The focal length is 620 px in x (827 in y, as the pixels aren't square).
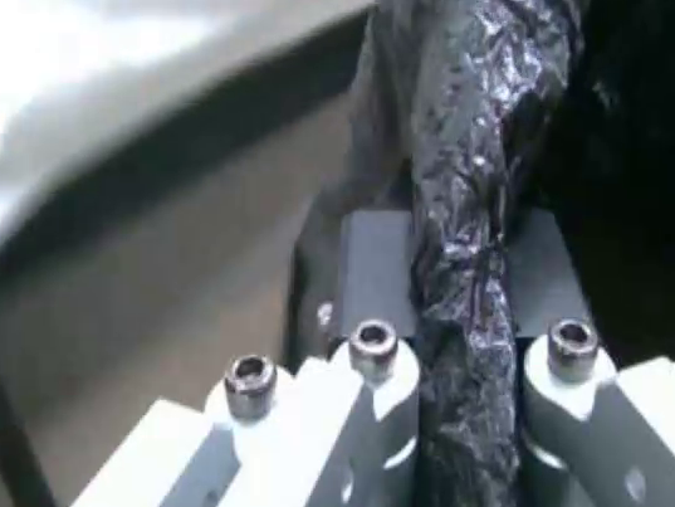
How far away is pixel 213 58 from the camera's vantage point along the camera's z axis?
0.407 m

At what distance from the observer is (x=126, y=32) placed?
1.154 feet

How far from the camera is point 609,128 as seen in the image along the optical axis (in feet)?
0.557

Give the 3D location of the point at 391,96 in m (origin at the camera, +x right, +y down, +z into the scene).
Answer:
(0.012, -0.026, 0.131)

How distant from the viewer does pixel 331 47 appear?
504 mm

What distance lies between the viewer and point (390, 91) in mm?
132

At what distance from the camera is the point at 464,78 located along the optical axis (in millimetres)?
101

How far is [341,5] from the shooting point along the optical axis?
462mm

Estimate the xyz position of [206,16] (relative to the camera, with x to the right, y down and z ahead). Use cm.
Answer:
(-8.0, -10.9, 37.7)

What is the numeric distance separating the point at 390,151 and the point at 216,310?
1.572 ft

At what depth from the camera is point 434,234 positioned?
9.8cm

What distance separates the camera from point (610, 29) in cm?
14.8

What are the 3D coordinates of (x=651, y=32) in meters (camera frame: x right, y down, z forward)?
(0.083, -0.044, 0.154)
